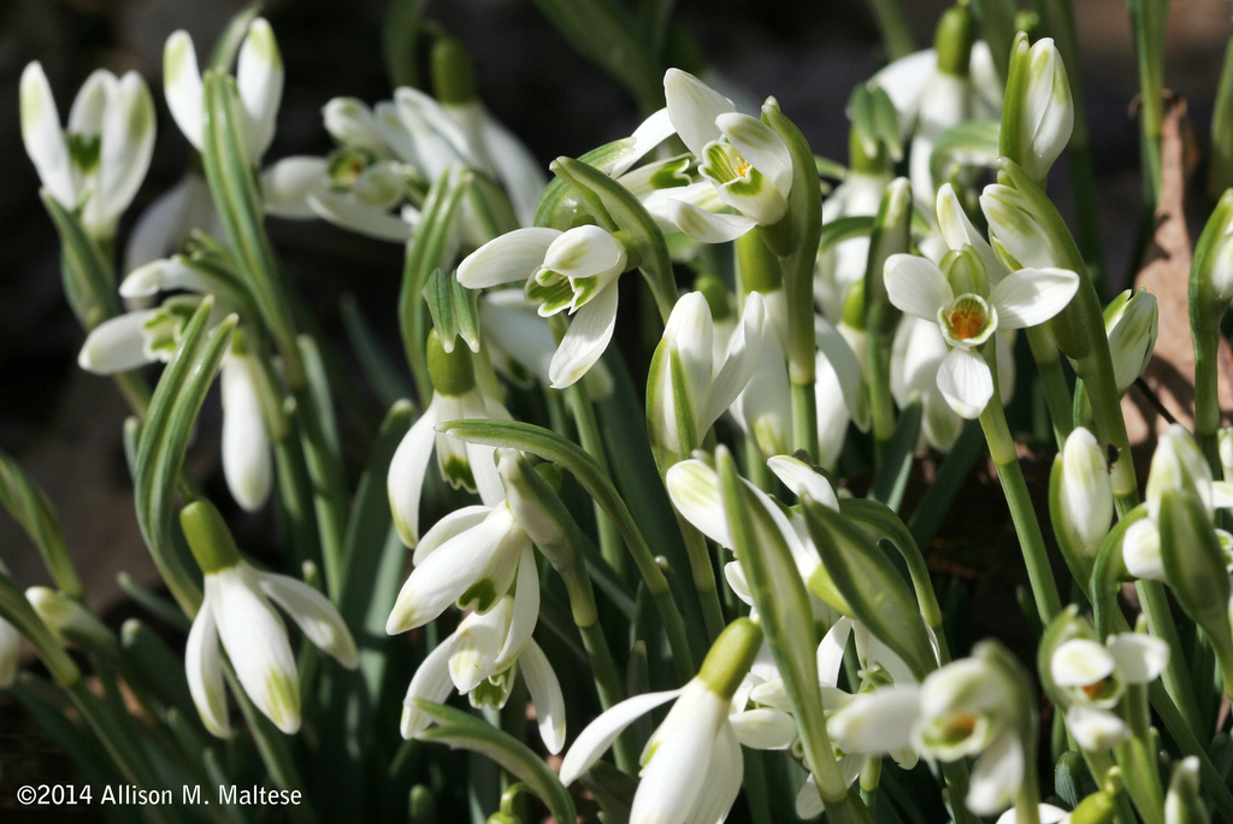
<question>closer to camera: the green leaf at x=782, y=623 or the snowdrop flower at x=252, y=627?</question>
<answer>the green leaf</answer>
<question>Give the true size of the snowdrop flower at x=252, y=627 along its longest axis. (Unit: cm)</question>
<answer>about 3.5 centimetres</answer>
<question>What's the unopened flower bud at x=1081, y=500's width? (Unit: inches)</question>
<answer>about 0.3 inches</answer>
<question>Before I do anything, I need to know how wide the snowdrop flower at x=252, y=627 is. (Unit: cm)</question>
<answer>about 2.2 centimetres</answer>
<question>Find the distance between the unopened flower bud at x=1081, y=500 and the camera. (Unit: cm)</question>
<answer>about 19.1 centimetres</answer>
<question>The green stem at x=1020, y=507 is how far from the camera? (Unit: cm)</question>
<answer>about 20.4 centimetres</answer>
